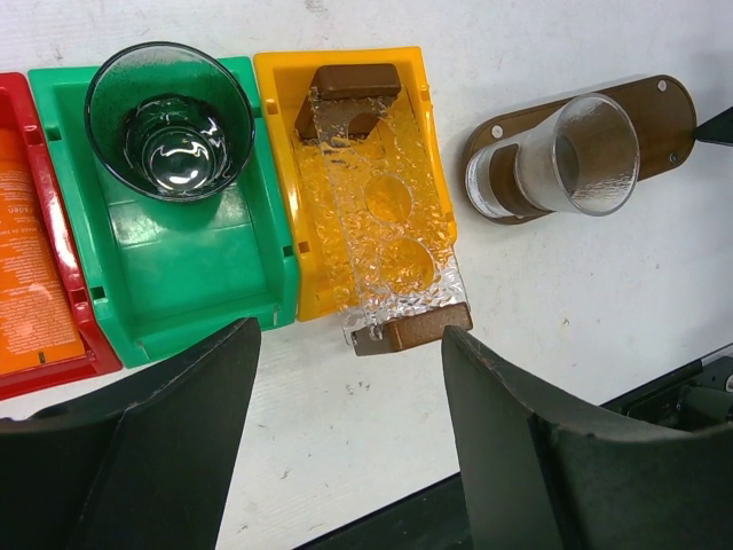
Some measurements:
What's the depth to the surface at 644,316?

From the lens, the surface at 644,316 is about 20.4 in away.

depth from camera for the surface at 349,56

The surface at 349,56 is at a depth of 11.7 in.

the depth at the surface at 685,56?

The camera depth at the surface at 685,56 is 20.6 in.

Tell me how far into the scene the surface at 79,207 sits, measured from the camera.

The distance between the lens and the surface at 79,207 is 9.9 in.

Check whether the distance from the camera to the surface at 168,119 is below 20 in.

Yes.

